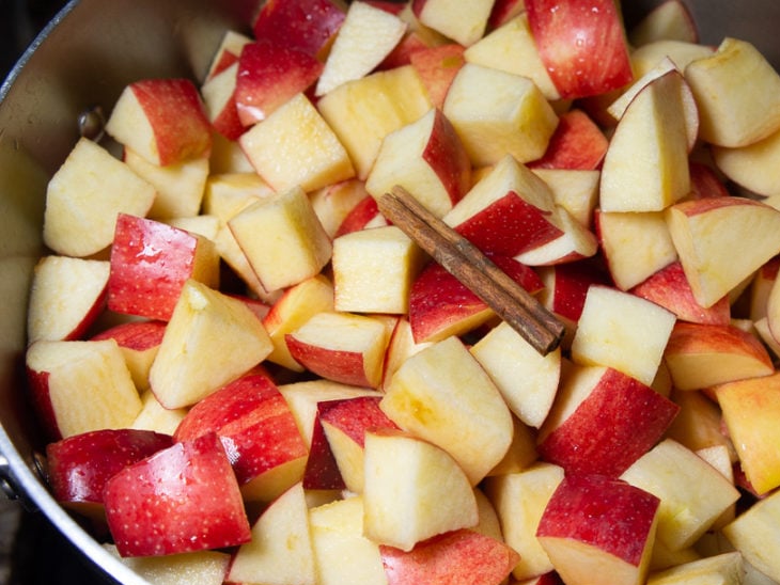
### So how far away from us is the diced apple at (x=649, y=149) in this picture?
Around 43.6 centimetres.

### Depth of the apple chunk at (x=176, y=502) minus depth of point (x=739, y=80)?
-6.4 centimetres, approximately.

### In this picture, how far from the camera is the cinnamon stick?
The depth is 43.0 centimetres.

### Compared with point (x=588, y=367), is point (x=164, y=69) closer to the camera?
no

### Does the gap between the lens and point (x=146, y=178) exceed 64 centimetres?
no

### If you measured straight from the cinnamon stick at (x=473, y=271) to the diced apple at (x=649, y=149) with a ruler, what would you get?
Approximately 6.6 centimetres.

